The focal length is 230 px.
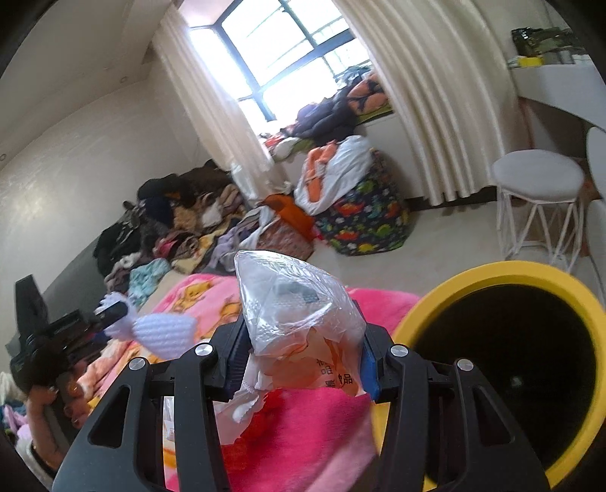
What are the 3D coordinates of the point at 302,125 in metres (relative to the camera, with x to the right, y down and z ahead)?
(0.000, -0.877, 1.504)

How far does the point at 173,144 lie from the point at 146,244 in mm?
1481

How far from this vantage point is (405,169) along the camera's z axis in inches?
48.39

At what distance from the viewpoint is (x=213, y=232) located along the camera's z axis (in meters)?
1.718

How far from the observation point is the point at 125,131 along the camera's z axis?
1.821m

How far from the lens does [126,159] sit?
1.859 m

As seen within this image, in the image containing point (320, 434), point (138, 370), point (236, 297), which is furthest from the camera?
point (236, 297)

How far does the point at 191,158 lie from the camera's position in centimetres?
238.1

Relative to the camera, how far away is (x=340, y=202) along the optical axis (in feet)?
3.564

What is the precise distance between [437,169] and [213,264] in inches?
61.27

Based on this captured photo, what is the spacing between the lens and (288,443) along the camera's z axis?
0.188 meters

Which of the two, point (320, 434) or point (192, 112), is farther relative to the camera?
point (192, 112)

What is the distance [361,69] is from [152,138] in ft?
7.637

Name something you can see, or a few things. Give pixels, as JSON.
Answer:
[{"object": "crumpled clear plastic bag", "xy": [295, 314]}, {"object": "white stool", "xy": [537, 197]}]

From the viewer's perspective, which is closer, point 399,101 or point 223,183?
point 399,101

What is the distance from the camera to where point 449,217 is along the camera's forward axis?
3.745ft

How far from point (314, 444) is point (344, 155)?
1.083 metres

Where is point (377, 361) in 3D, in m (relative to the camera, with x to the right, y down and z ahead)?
(0.025, 0.038, 0.069)
